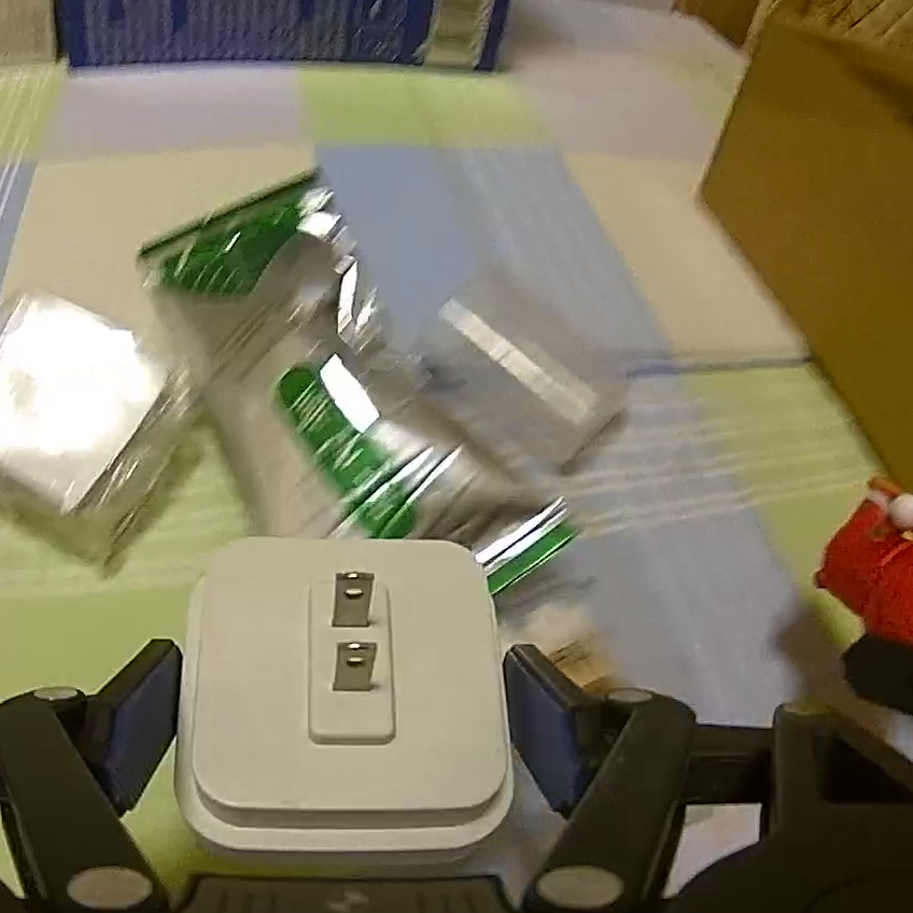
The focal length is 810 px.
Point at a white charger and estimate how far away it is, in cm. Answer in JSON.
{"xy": [341, 716], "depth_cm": 12.4}
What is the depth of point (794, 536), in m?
0.28
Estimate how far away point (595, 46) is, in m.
0.55
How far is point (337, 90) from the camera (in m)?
0.45
